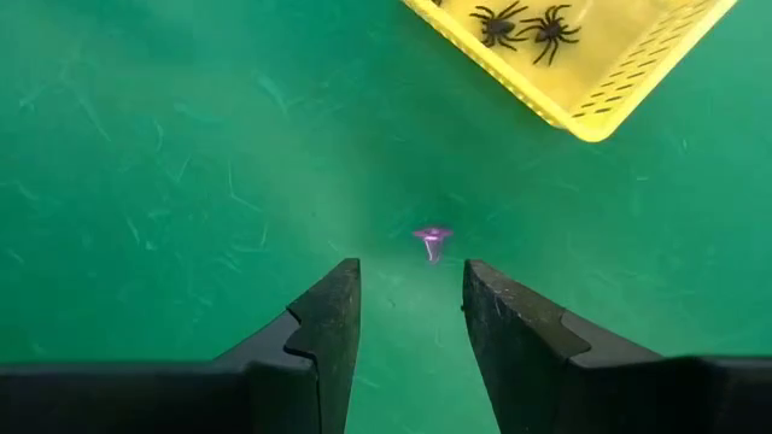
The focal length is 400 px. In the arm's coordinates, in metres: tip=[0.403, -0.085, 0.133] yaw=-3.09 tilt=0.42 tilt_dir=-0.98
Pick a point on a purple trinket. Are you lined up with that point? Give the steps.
Purple trinket: pixel (431, 239)
Going straight down, the gripper lands at: (453, 245)
Error right in the picture ≈ -0.013 m
Error up in the picture ≈ 0.004 m
Picture right, in the arm's axes = (cos(yaw), sin(yaw)) = (cos(-3.09), sin(-3.09)) = (-0.999, -0.052)
Picture up, in the arm's axes = (-sin(yaw), cos(yaw)) = (0.052, -0.999)
Move = error right * picture right + error up * picture up = -0.013 * (-0.999, -0.052) + 0.004 * (0.052, -0.999) = (0.013, -0.003) m
Goal = tip + move = (0.403, -0.085) + (0.013, -0.003) = (0.416, -0.088) m
Distance to move = sqrt(0.013^2 + (-0.003)^2) = 0.013 m
Lined up (within 0.02 m)? 0.013 < 0.02, so yes
